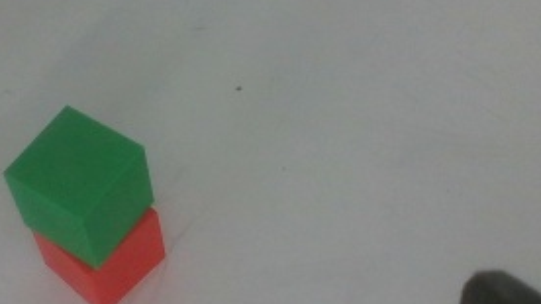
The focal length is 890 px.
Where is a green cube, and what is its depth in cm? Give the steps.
Position in the image: (79, 183)
Edges: (31, 144), (132, 224)
Span in pixels = √((132 − 31)² + (224 − 144)²) = 129 px
True span ≈ 6.5 cm
Distance from the camera = focal length × true span / span in pixels = 890 × 6.5 / 129 = 44.8 cm
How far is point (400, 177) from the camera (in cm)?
53.4
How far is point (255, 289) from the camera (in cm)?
50.3
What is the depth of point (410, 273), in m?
0.495
